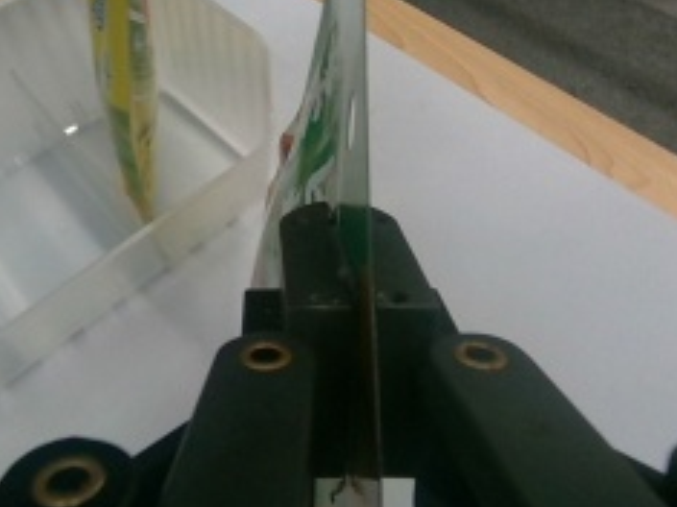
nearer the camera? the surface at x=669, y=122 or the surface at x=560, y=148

the surface at x=560, y=148

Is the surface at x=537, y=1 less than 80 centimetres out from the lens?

no

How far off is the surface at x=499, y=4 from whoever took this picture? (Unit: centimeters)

147 centimetres

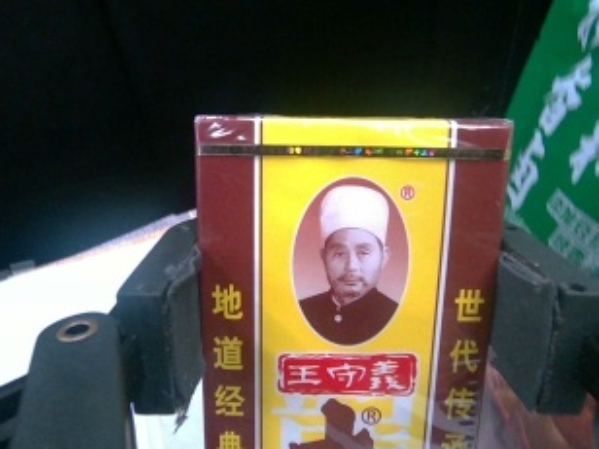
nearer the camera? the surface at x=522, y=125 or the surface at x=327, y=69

the surface at x=522, y=125

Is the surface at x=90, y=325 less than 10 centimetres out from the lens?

yes

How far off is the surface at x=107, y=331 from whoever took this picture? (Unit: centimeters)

7 centimetres

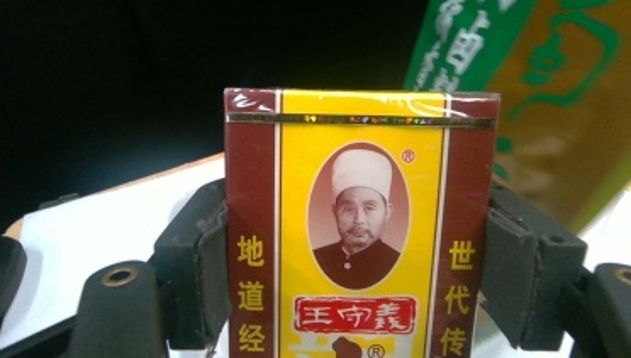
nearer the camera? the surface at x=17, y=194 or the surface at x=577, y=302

the surface at x=577, y=302

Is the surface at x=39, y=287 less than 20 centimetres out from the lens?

no

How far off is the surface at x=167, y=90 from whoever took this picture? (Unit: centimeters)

111 centimetres

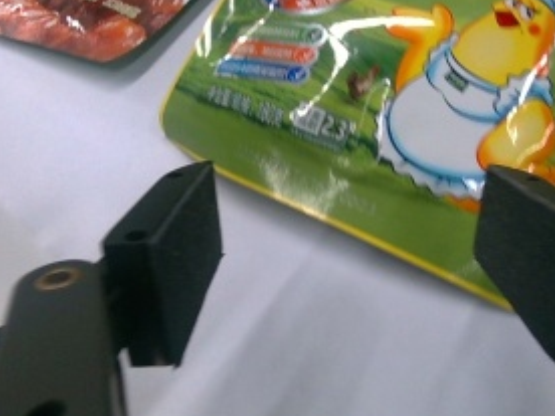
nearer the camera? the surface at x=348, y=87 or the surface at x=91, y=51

the surface at x=348, y=87

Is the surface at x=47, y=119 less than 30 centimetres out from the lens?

yes

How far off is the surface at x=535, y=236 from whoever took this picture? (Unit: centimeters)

8 centimetres

